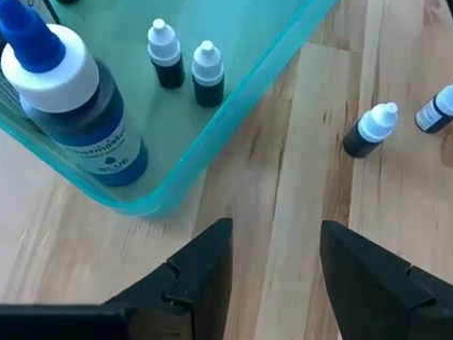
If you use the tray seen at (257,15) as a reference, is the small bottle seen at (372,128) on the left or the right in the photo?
right
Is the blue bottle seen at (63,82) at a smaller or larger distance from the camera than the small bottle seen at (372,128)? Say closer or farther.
closer
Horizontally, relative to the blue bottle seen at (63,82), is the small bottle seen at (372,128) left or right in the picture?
right
